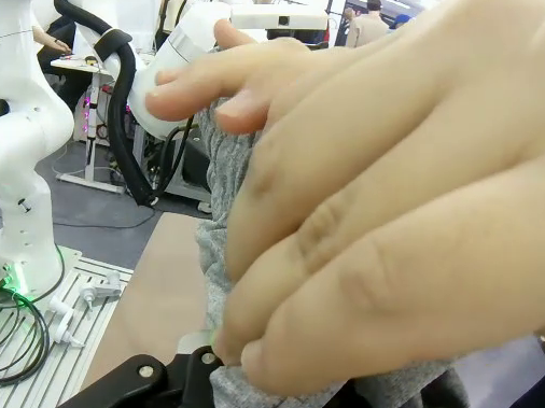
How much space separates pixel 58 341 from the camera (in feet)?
2.040

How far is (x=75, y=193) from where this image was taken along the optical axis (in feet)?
8.046

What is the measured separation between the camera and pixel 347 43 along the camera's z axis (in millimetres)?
3924

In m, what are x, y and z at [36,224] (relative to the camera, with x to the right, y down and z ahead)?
(-0.445, 0.040, 0.641)

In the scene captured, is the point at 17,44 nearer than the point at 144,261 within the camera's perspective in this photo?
Yes

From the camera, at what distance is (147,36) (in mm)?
2219

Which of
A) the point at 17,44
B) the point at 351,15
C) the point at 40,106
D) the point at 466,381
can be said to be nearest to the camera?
the point at 17,44

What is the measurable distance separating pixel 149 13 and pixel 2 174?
2.012 m

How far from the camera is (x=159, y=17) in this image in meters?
2.171

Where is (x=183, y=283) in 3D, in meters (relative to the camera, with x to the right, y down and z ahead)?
(-0.161, 0.146, 0.691)

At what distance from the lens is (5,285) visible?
640 mm

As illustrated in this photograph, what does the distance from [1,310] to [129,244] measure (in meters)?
1.560

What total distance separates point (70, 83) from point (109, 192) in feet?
2.673

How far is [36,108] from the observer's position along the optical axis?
59.4 centimetres

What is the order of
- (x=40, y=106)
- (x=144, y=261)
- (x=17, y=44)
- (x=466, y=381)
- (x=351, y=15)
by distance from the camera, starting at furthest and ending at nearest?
1. (x=351, y=15)
2. (x=466, y=381)
3. (x=144, y=261)
4. (x=40, y=106)
5. (x=17, y=44)

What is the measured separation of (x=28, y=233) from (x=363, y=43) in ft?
12.773

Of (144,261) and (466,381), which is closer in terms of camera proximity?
(144,261)

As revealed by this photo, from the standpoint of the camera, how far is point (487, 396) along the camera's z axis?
1.699 m

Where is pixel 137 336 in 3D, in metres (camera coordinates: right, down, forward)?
(-0.207, 0.206, 0.554)

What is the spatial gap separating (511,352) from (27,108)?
2702 mm

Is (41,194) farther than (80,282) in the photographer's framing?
No

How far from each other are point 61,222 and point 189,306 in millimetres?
1879

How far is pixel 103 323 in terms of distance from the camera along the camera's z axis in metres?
0.703
